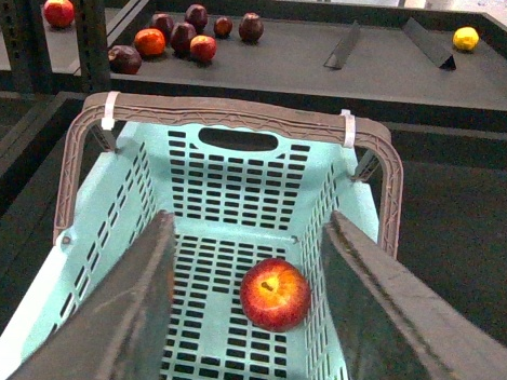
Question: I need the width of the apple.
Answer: ~81mm

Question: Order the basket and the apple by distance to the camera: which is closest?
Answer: The apple

